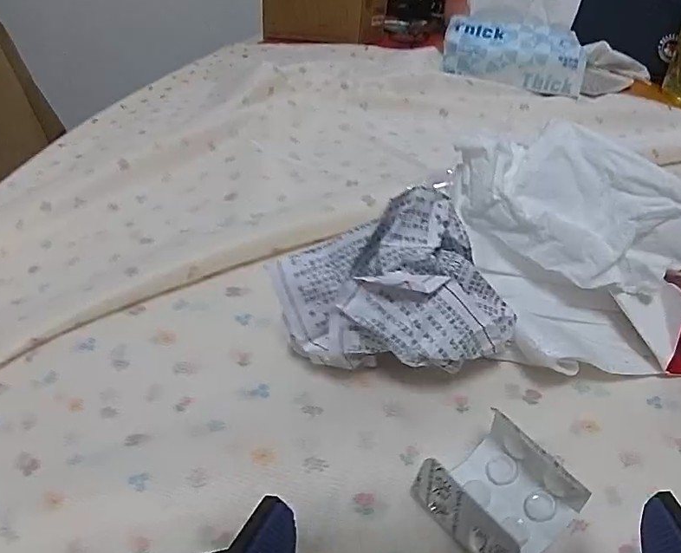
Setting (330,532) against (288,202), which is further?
(288,202)

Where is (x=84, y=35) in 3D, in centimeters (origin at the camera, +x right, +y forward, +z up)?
(-72.6, 122.9, 66.7)

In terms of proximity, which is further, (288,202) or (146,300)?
(288,202)

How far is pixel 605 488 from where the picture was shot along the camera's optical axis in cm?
15.5

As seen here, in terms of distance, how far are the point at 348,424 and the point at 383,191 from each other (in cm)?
14.2

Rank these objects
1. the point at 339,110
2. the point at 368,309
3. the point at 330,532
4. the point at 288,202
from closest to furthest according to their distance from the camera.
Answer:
1. the point at 330,532
2. the point at 368,309
3. the point at 288,202
4. the point at 339,110

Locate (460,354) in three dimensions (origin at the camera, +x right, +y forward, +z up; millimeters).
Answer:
(40, 175, -26)

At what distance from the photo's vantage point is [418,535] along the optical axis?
14.8 cm

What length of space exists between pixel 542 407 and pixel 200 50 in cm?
122.6

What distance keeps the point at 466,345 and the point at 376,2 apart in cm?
58.1

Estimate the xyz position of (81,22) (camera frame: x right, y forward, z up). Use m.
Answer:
(-0.734, 1.212, 0.698)

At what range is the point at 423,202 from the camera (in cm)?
18.4

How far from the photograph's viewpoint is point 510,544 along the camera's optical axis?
0.425 ft

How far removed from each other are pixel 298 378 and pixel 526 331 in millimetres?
89

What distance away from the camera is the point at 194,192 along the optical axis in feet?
1.043

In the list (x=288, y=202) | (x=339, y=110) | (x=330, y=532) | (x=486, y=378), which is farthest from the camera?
(x=339, y=110)

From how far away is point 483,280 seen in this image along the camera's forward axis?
190mm

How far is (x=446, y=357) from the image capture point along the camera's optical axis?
17.3 cm

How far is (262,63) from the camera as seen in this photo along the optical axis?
17.89 inches

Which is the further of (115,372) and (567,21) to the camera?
(567,21)

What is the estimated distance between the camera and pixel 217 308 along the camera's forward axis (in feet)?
0.774

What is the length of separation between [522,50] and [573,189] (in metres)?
0.320

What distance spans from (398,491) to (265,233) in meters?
0.148
